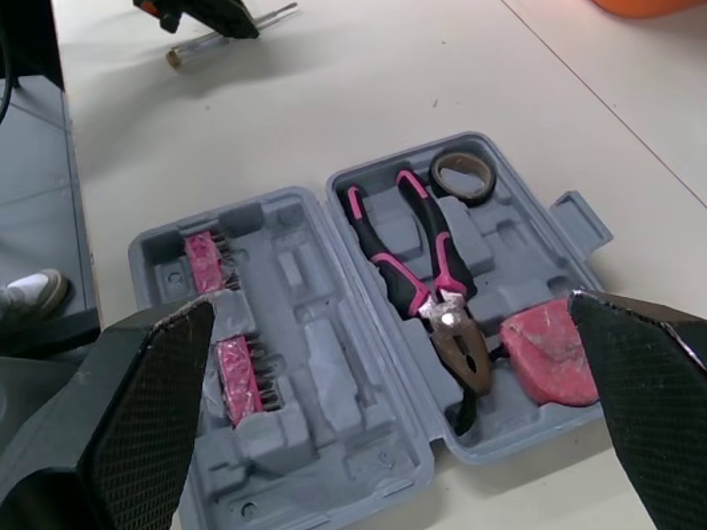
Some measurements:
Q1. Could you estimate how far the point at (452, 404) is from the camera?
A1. The point at (452, 404) has a depth from the camera of 0.261 m.

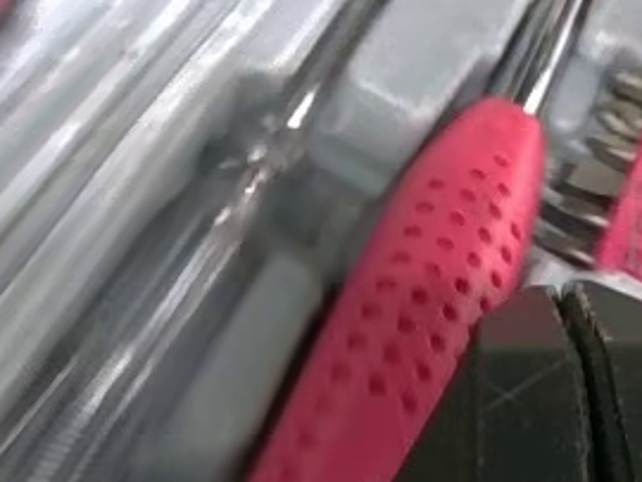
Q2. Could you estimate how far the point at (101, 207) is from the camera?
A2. The point at (101, 207) has a depth from the camera of 0.118 m.

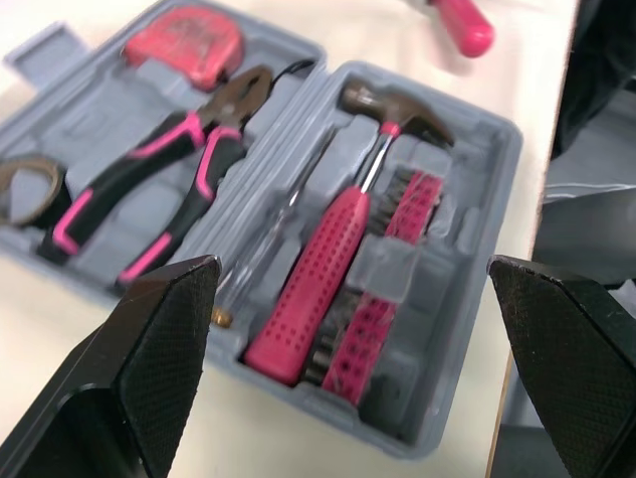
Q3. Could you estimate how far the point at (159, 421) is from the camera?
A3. The point at (159, 421) has a depth from the camera of 0.066 m.

